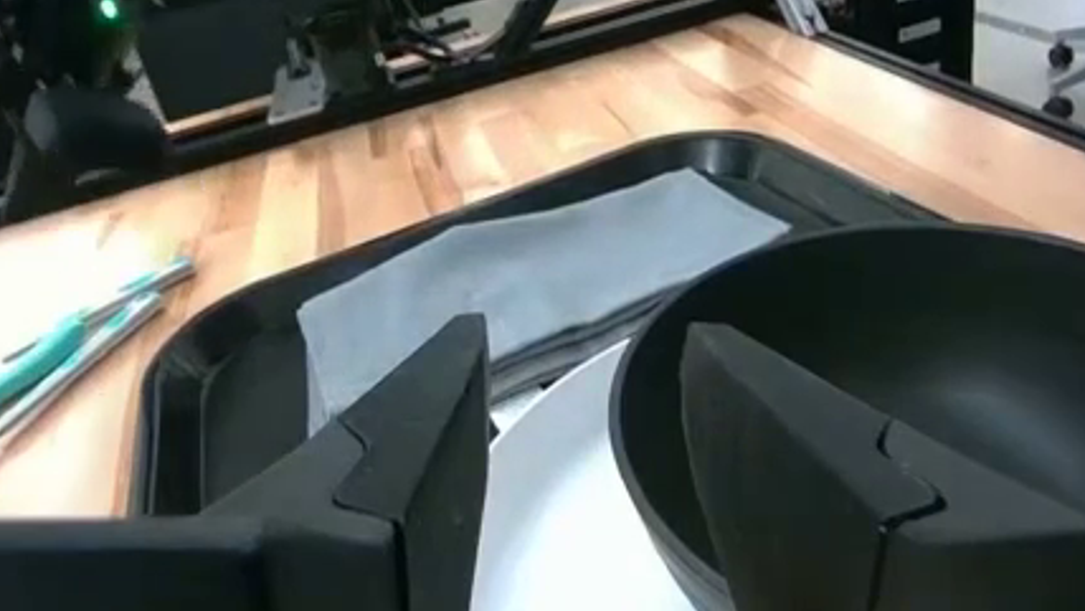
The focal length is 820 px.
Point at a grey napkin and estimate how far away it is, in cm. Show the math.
Position in the image: (558, 267)
Edges: (308, 353), (754, 207)
Apparent size = √((754 - 308)² + (353 - 207)²) = 469 px
Physical size ≈ 23.1 cm
Distance from the camera = focal length × physical size / apparent size = 820 × 23.1 / 469 = 40.4 cm
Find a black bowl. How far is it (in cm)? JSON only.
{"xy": [1020, 340], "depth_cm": 23.8}
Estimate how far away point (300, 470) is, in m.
0.065
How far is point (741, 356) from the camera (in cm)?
9.1
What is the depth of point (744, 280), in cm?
25.2
